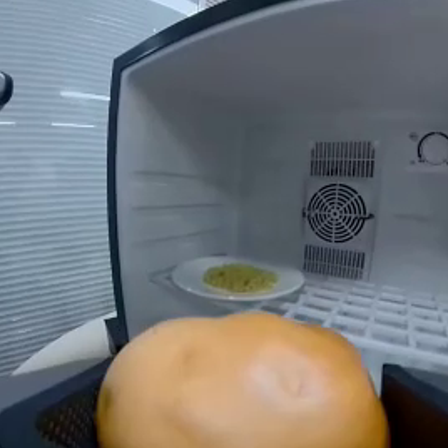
the plate at (189, 273) camera depth - 0.30 meters
the fan grille at (338, 213) camera depth - 0.33 meters
the brown bun camera depth - 0.06 meters
